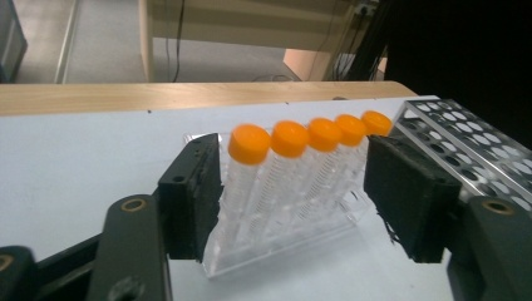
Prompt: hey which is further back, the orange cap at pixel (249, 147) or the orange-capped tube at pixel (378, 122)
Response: orange-capped tube

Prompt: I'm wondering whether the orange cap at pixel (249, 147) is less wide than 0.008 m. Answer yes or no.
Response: No.

